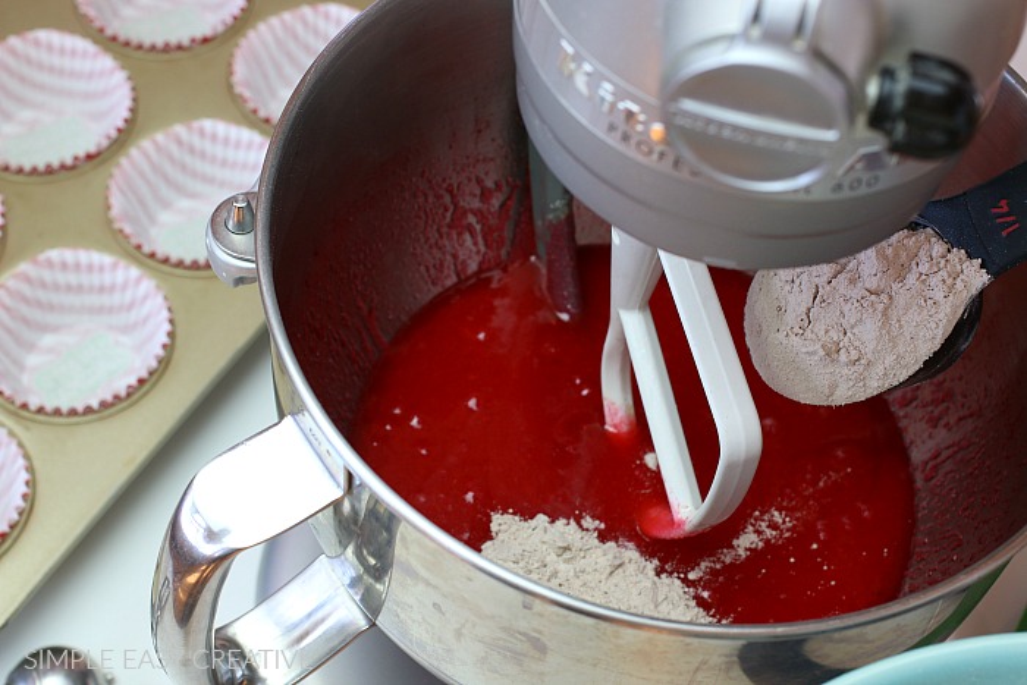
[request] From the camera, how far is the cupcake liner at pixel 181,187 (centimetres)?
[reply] 68.1 centimetres
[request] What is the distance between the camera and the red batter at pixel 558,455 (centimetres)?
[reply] 59.6 centimetres
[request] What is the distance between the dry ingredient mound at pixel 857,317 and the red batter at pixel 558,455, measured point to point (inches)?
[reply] 4.6 inches
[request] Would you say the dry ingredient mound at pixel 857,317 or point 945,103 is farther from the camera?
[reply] the dry ingredient mound at pixel 857,317
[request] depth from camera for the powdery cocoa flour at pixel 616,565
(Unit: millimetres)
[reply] 558 millimetres
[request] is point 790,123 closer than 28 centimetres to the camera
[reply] no
